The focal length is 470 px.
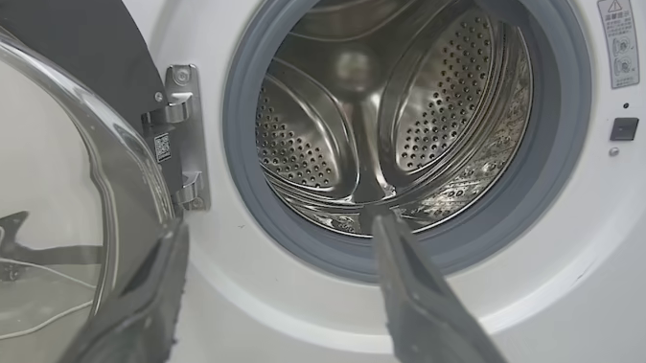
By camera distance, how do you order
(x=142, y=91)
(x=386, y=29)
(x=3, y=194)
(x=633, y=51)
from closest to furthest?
(x=3, y=194), (x=142, y=91), (x=633, y=51), (x=386, y=29)

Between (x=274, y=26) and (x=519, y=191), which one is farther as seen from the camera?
(x=519, y=191)

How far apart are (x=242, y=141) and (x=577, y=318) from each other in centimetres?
40.9

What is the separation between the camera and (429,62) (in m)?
0.772

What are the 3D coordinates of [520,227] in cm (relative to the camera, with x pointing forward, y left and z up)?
(49.6, -20.3, -4.8)

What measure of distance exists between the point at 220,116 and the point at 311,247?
16.8 centimetres

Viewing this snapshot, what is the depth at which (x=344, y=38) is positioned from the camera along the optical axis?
2.582 ft

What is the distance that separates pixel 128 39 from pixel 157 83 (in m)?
0.044

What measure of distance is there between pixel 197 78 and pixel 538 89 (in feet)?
1.053

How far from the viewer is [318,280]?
509 millimetres

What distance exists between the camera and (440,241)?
52.4 centimetres

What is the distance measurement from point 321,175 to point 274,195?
0.381 meters

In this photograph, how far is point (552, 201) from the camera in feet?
1.601

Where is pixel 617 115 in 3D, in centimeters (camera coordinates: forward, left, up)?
(45.5, -27.5, 6.2)

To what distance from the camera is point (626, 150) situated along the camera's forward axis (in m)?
0.467

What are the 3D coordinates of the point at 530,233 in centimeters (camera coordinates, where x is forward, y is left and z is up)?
(49.9, -21.5, -5.4)

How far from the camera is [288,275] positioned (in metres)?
0.505

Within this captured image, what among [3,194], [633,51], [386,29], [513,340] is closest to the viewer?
[3,194]

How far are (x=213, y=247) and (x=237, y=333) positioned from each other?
0.339 ft

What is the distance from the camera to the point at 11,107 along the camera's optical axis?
0.758 ft

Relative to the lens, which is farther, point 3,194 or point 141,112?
point 141,112

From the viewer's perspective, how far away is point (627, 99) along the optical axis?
449 millimetres
